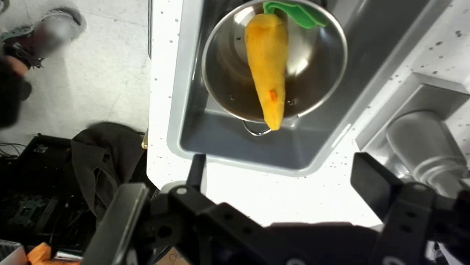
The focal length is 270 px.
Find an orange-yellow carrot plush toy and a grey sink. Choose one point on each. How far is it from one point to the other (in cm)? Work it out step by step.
Orange-yellow carrot plush toy: at (267, 62), depth ≈ 24.3 cm
Grey sink: at (235, 137), depth ≈ 34.6 cm
Gap in the image plane ≈ 7.5 cm
Depth gap = 34.6 − 24.3 = 10.3 cm
Distance = √(gap in the image plane² + depth gap²) = √(7.5² + 10.3²) = 12.7 cm
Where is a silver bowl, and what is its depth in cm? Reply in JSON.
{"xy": [227, 74], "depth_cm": 28.4}
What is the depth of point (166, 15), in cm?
21.1
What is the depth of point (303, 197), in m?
0.40
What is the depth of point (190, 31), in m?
0.22
